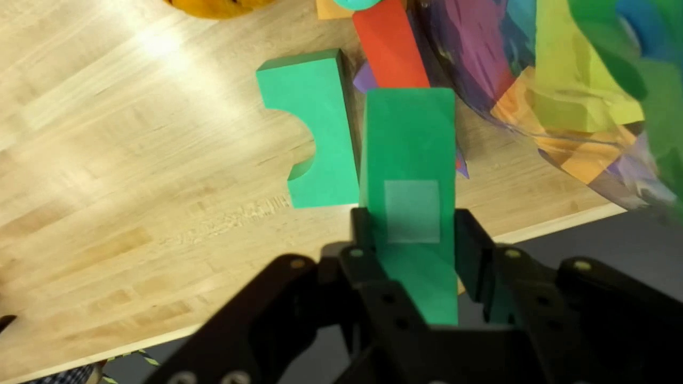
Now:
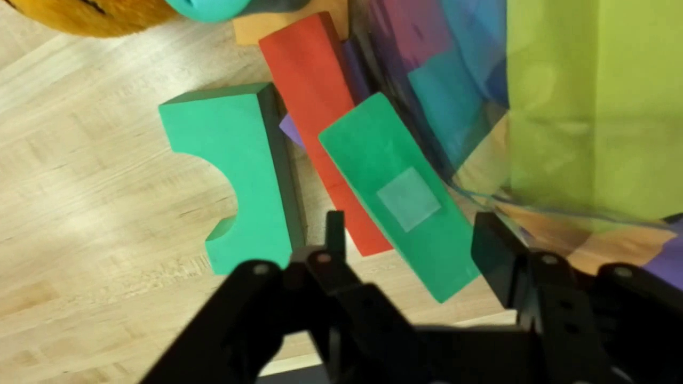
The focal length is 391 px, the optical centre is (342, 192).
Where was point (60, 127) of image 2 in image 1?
[161, 95]
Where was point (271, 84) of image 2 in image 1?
[340, 50]
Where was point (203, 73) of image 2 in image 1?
[282, 44]
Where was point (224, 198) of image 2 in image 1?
[296, 147]
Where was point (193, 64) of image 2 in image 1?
[276, 37]
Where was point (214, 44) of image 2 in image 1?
[293, 19]
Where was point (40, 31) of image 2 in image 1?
[151, 15]
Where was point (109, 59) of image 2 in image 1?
[206, 35]
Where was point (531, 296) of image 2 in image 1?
on the gripper
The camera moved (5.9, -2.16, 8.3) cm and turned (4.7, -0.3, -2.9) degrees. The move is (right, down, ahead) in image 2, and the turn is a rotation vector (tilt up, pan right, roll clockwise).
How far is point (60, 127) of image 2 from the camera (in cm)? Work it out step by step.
In image 1: (161, 95)
Lens distortion: small
Corrected for the turn = (161, 95) rotated by (-4.7, 0.3, 2.9) degrees = (171, 120)
Parallax in x = 171 − 60 = 111 px
Pixels from centre = 171 − 342 = -171 px
Depth = (focal length × move right − pixels from centre × move ahead) ÷ parallax = (391 × 5.9 − (-171) × 8.3) ÷ 111 = (2306.9 − (-1419.3)) ÷ 111 = 3726.2 ÷ 111 = 33.6 cm
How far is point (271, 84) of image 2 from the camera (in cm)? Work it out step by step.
In image 1: (340, 50)
Lens distortion: small
Corrected for the turn = (340, 50) rotated by (-4.7, 0.3, 2.9) degrees = (348, 85)
Parallax in x = 348 − 271 = 77 px
Pixels from centre = 348 − 342 = 6 px
Depth = (focal length × move right − pixels from centre × move ahead) ÷ parallax = (391 × 5.9 − 6 × 8.3) ÷ 77 = (2306.9 − 49.8) ÷ 77 = 2257.1 ÷ 77 = 29.3 cm
